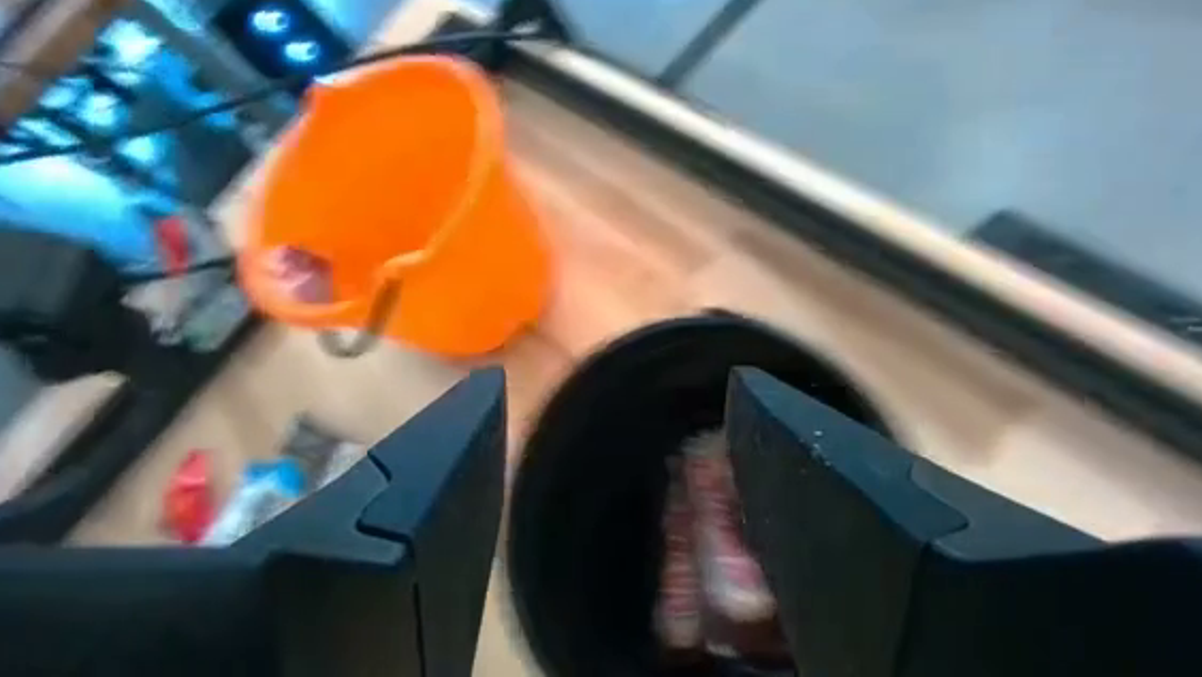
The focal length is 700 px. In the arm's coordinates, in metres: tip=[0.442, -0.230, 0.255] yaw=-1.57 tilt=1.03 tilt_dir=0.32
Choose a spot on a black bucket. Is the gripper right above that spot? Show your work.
Black bucket: pixel (641, 398)
Going straight down, the gripper lands at: (864, 622)
Offset right in the image ≈ -0.061 m
Offset up in the image ≈ 0.081 m
Image right, in the arm's axes = (cos(yaw), sin(yaw)) = (cos(-1.57), sin(-1.57)) = (0.001, -1.000)
Image up, in the arm's axes = (-sin(yaw), cos(yaw)) = (1.000, 0.001)
Move = offset right * image right + offset up * image up = -0.061 * (0.001, -1.000) + 0.081 * (1.000, 0.001) = (0.081, 0.061) m
New position = tip + move = (0.442, -0.230) + (0.081, 0.061) = (0.523, -0.169) m
Distance to move = sqrt(0.081^2 + 0.061^2) = 0.101 m
Lined up (within 0.02 m)? 0.101 >= 0.02, so no
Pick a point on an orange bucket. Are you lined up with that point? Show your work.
Orange bucket: pixel (389, 195)
Going straight down, the gripper lands at: (864, 622)
Offset right in the image ≈ -0.231 m
Offset up in the image ≈ 0.263 m
Image right, in the arm's axes = (cos(yaw), sin(yaw)) = (cos(-1.57), sin(-1.57)) = (0.001, -1.000)
Image up, in the arm's axes = (-sin(yaw), cos(yaw)) = (1.000, 0.001)
Move = offset right * image right + offset up * image up = -0.231 * (0.001, -1.000) + 0.263 * (1.000, 0.001) = (0.263, 0.231) m
New position = tip + move = (0.442, -0.230) + (0.263, 0.231) = (0.705, 0.001) m
Distance to move = sqrt(0.263^2 + 0.231^2) = 0.350 m
Lined up (within 0.02 m)? 0.350 >= 0.02, so no
